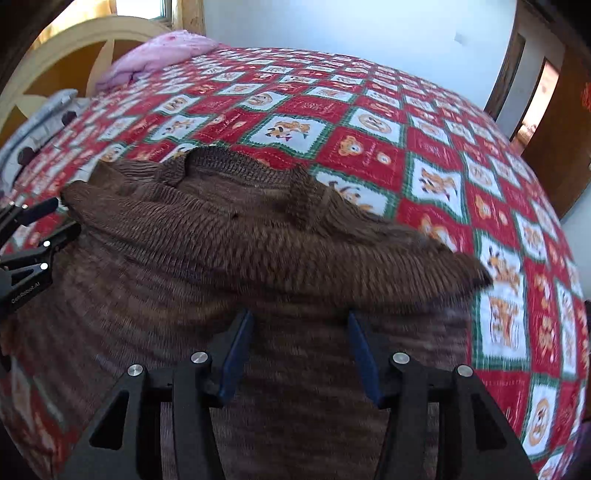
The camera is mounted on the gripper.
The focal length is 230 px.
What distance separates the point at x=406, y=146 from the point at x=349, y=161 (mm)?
Approximately 109 millimeters.
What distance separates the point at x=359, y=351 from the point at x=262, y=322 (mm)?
Approximately 57 millimeters.
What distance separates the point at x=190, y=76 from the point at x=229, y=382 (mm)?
Approximately 767 millimeters.
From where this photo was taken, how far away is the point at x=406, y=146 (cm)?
Approximately 27.0 centimeters.
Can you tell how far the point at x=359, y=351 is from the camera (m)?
Approximately 0.089 meters.
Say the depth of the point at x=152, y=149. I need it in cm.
Approximately 26.1 centimeters.
